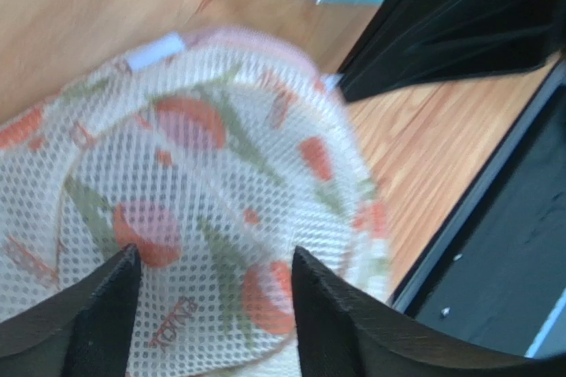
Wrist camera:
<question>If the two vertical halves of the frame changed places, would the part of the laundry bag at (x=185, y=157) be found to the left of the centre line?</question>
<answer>No.</answer>
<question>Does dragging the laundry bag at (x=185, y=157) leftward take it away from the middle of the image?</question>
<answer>Yes.</answer>
